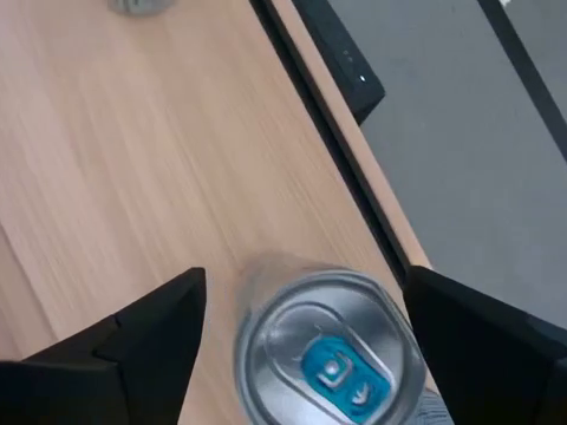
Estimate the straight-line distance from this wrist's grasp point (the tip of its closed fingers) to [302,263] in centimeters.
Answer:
13.4

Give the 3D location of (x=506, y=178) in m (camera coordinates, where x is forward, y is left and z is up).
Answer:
(1.284, -0.740, 0.112)

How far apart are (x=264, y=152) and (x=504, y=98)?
4.441 feet

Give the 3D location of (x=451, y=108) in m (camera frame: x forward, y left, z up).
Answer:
(1.276, -0.556, 0.345)

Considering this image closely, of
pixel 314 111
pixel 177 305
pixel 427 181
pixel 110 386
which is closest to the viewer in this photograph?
pixel 110 386

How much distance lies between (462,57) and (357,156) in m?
1.26

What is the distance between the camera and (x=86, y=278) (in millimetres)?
223

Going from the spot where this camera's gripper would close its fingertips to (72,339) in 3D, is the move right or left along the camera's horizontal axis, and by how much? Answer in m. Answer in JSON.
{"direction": "left", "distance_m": 0.044}

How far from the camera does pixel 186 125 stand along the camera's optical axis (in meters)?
0.24

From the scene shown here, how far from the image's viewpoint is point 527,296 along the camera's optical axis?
4.119 feet

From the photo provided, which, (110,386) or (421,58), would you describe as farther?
(421,58)

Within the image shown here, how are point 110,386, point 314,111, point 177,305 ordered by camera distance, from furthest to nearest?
point 314,111
point 177,305
point 110,386

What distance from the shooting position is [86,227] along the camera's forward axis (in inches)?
8.89

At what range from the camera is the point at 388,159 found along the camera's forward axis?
48.10 inches

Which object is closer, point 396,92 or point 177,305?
point 177,305

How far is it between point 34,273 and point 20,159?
0.226ft

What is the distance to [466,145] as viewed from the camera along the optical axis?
4.168 feet

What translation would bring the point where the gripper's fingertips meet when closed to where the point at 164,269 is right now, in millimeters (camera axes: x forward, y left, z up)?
(120, 80, -15)

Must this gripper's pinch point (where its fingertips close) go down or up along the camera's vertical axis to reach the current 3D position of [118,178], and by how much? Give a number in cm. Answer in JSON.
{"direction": "up", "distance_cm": 4.0}

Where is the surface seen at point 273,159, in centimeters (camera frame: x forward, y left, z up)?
(24.8, 0.7, 3.4)

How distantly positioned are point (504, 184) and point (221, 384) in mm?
1321

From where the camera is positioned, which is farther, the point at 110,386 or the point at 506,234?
the point at 506,234

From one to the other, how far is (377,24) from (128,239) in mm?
1283

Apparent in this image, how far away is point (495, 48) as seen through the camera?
132.3 cm

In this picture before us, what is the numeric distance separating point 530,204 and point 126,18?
1.40m

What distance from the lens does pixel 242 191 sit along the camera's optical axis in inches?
9.53

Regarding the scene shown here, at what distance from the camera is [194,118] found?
0.24 m
